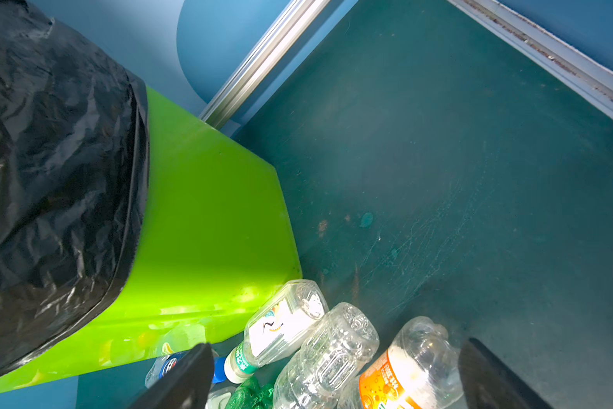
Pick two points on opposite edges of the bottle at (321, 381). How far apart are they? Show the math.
Physical size ≈ 5.8 cm
Edges: (291, 358), (338, 394)
Apparent size = √((338 − 291)² + (394 − 358)²) = 59 px
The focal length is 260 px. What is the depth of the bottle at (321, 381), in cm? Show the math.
Distance = focal length × physical size / apparent size = 260 × 5.8 / 59 = 25.6 cm
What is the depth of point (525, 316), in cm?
22.7
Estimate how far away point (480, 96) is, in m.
0.293
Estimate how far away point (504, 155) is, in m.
0.266
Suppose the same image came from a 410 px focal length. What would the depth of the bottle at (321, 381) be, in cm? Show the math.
Distance = focal length × physical size / apparent size = 410 × 5.8 / 59 = 40.3 cm
